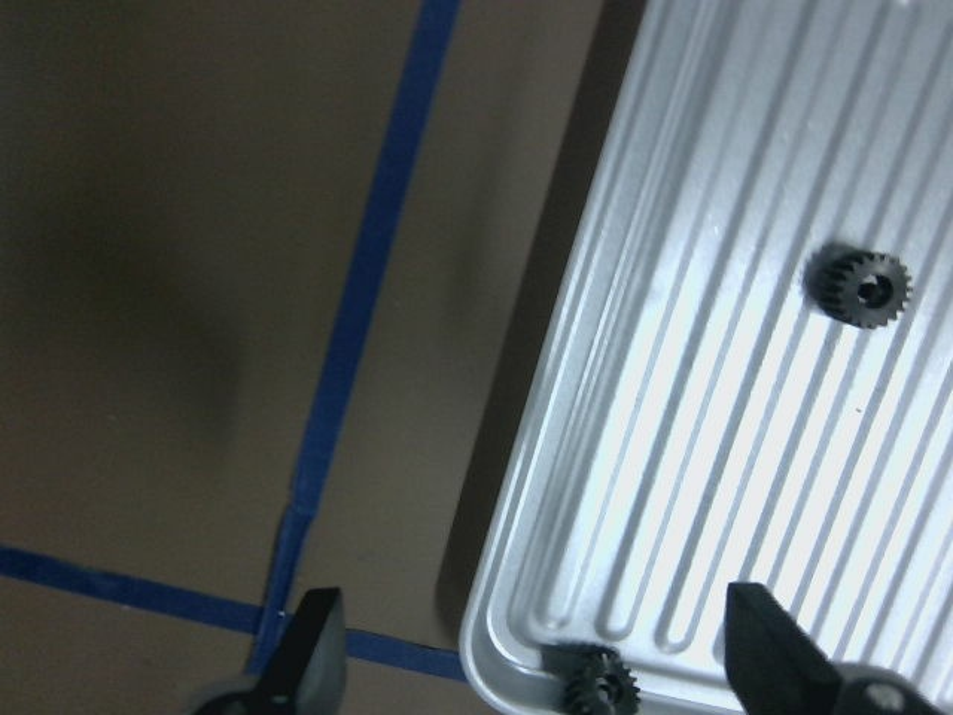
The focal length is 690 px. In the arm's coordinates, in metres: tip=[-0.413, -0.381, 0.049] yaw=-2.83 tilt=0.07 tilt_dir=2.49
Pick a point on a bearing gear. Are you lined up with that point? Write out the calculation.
Bearing gear: pixel (861, 286)
Going straight down, the gripper lands at: (513, 527)
Gap right in the image ≈ 0.100 m
Gap up in the image ≈ 0.071 m
Image right, in the arm's axes = (cos(yaw), sin(yaw)) = (cos(-2.83), sin(-2.83)) = (-0.952, -0.307)
Image up, in the arm's axes = (-sin(yaw), cos(yaw)) = (0.307, -0.952)
Move = gap right × image right + gap up × image up = 0.100 × (-0.952, -0.307) + 0.071 × (0.307, -0.952) = (-0.073, -0.098) m
Goal = tip + move = (-0.413, -0.381) + (-0.073, -0.098) = (-0.486, -0.479) m
Length of the move = √((-0.073)² + (-0.098)²) = 0.122 m
Lined up (within 0.02 m)? 0.122 ≥ 0.02, so no
